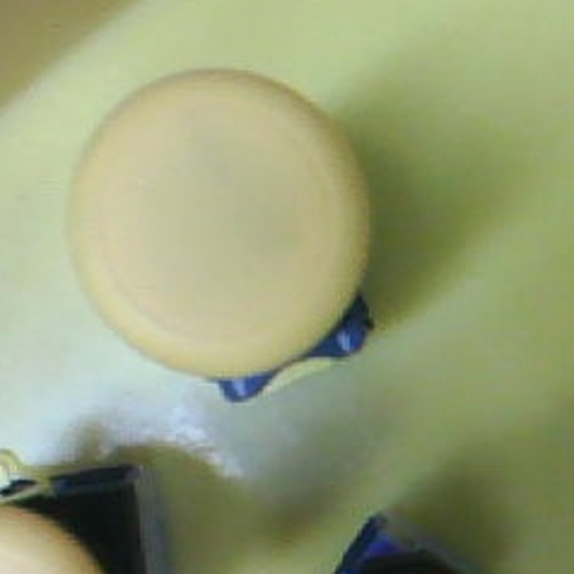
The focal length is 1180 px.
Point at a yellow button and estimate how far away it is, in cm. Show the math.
Pixel: (218, 191)
Edges: (219, 71), (219, 377)
Apparent size = 377 − 71 = 306 px
Real size ≈ 3.9 cm
Depth = focal length × real size ÷ apparent size = 1180 × 3.9 ÷ 306 = 15.0 cm
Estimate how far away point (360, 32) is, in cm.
22.6
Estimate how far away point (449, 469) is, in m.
0.228
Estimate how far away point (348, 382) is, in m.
0.228
